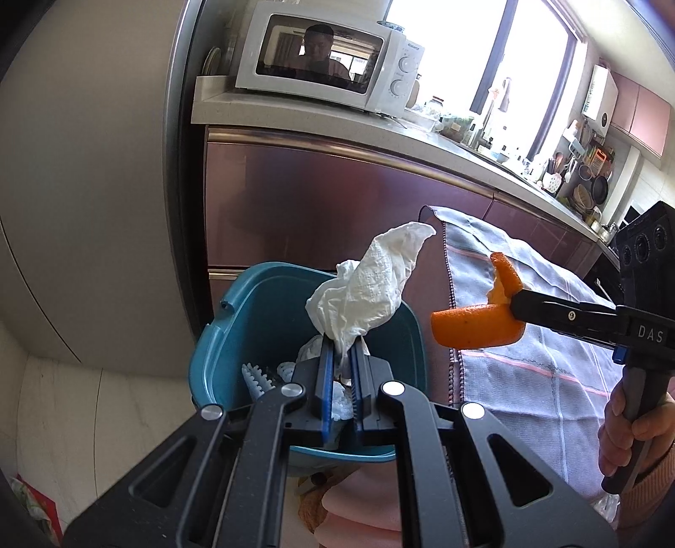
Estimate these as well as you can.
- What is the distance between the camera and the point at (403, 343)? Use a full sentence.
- The point at (403, 343) lies at roughly 0.267 m from the camera.
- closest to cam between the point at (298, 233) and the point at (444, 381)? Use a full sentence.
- In the comparison between the point at (298, 233) and the point at (444, 381), the closer to the camera is the point at (444, 381).
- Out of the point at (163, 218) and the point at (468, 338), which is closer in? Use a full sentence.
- In the depth comparison of the point at (163, 218) and the point at (468, 338), the closer one is the point at (468, 338).
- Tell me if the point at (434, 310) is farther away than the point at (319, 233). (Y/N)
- N
